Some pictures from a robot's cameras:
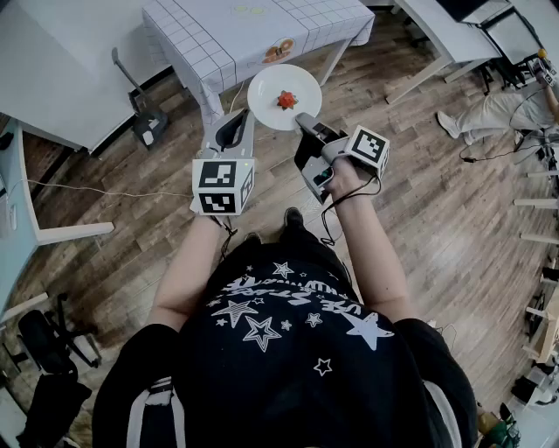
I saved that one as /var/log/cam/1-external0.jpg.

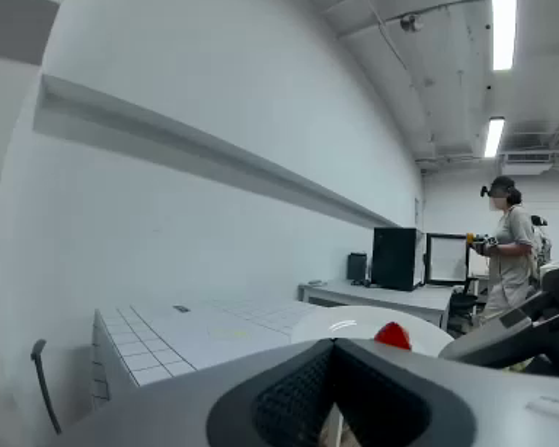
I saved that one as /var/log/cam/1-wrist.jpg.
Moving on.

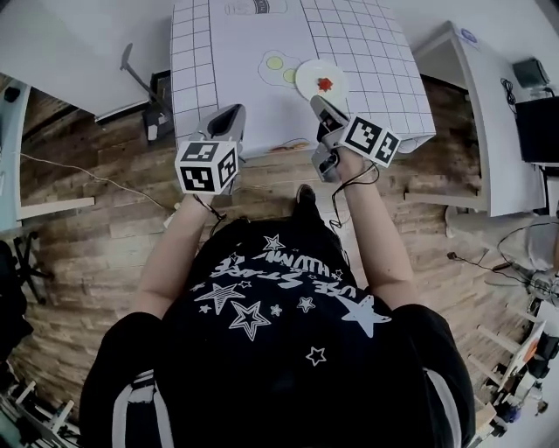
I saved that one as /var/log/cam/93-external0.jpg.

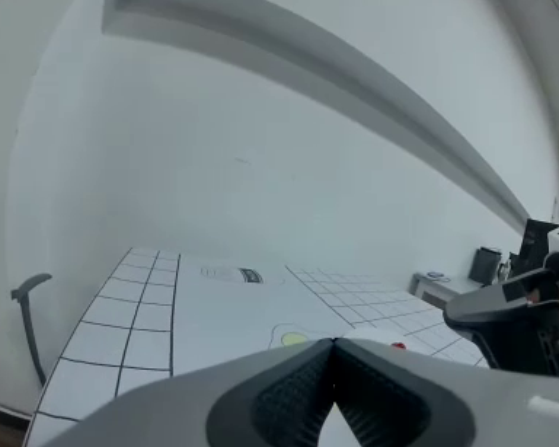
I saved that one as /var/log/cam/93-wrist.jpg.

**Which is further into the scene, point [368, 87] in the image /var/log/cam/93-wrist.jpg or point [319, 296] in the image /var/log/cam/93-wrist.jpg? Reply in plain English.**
Seen from the camera, of point [368, 87] in the image /var/log/cam/93-wrist.jpg and point [319, 296] in the image /var/log/cam/93-wrist.jpg the further one is point [368, 87] in the image /var/log/cam/93-wrist.jpg.

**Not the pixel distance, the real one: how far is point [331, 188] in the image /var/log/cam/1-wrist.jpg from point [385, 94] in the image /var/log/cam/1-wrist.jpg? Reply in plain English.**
As the crow flies, point [331, 188] in the image /var/log/cam/1-wrist.jpg to point [385, 94] in the image /var/log/cam/1-wrist.jpg is 1.87 meters.

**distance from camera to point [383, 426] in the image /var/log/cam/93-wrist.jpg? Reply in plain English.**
The distance from the camera to point [383, 426] in the image /var/log/cam/93-wrist.jpg is 0.06 meters.

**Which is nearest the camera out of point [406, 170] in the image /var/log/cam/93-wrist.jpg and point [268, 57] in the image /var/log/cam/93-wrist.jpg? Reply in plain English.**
Looking at point [406, 170] in the image /var/log/cam/93-wrist.jpg and point [268, 57] in the image /var/log/cam/93-wrist.jpg, the camera sits closer to point [268, 57] in the image /var/log/cam/93-wrist.jpg.

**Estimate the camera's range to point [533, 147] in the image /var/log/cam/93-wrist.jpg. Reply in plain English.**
Relative to the camera, point [533, 147] in the image /var/log/cam/93-wrist.jpg sits at a depth of 1.06 meters.

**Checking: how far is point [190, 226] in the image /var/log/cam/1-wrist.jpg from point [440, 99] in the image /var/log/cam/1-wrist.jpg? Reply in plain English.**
From point [190, 226] in the image /var/log/cam/1-wrist.jpg to point [440, 99] in the image /var/log/cam/1-wrist.jpg it is 3.34 meters.

